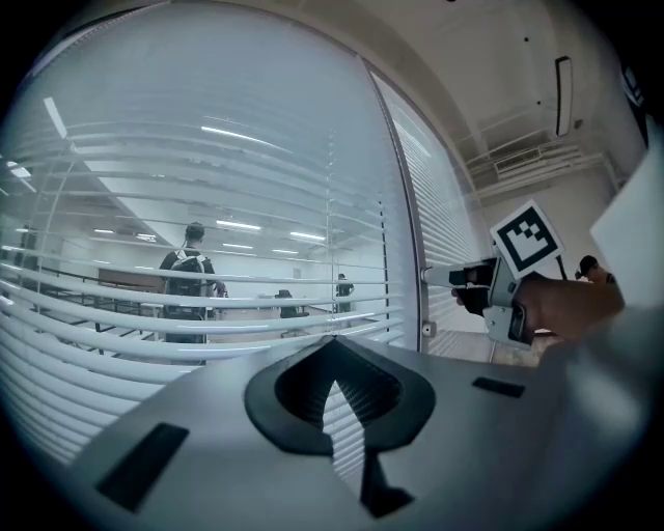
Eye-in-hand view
**Question:** Less than 600 millimeters from the camera: is that where the spot at pixel (395, 201) is? True or false?
**Answer:** True

**Question:** Give the depth of the spot at pixel (400, 231) relative to the camera. (in mm)
**Answer:** It's about 264 millimeters away.

**Question:** Need depth of the spot at pixel (327, 330) from the camera. (in mm)
**Answer:** Depth: 172 millimeters.

